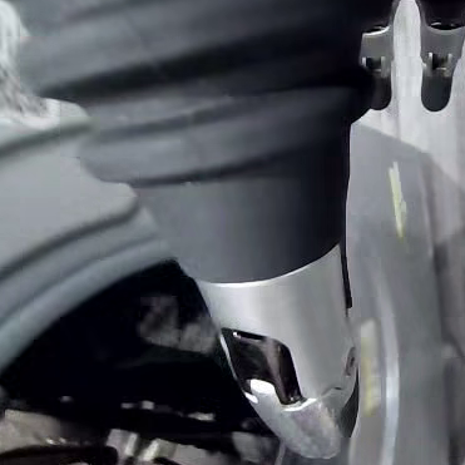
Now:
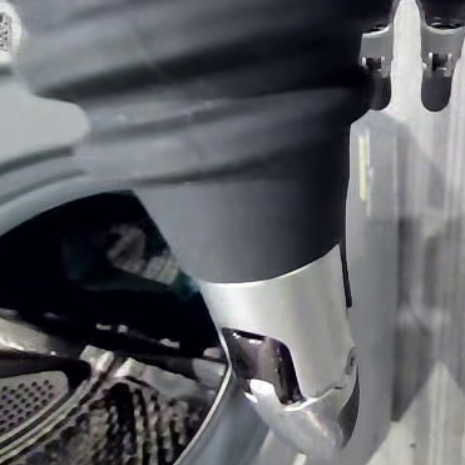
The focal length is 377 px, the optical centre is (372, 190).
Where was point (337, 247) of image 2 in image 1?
on the gripper
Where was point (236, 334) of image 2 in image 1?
on the gripper
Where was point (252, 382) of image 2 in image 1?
on the gripper
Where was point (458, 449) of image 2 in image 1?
out of view
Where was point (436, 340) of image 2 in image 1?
out of view
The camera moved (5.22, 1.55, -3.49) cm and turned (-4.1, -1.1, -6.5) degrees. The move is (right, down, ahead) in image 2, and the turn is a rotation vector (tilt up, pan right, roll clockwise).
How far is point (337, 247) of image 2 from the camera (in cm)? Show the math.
Same point in image 1: it moves with the camera, so can't triangulate
Estimated depth ≈ 7.4 cm
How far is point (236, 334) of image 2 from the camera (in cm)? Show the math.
Same point in image 1: it moves with the camera, so can't triangulate
Estimated depth ≈ 7.3 cm
